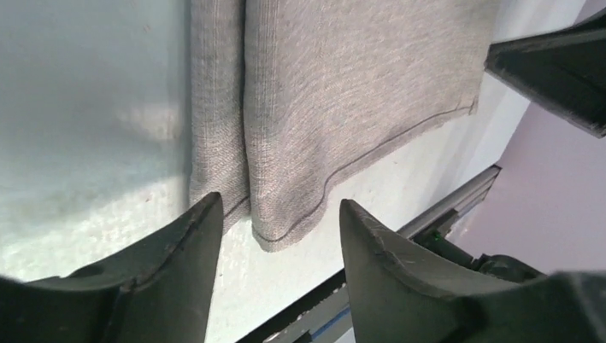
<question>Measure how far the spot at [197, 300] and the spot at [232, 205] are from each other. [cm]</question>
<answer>That's roughly 7.8 centimetres.</answer>
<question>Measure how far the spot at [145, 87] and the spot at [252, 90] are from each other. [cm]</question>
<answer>That's roughly 4.2 centimetres.</answer>
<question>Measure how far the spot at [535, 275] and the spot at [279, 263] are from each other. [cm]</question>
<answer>That's roughly 36.6 centimetres.</answer>
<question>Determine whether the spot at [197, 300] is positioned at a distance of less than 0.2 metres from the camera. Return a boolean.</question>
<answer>True</answer>
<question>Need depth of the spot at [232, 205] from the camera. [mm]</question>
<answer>179 millimetres from the camera.</answer>
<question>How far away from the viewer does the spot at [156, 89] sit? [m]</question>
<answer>0.126 metres from the camera.</answer>
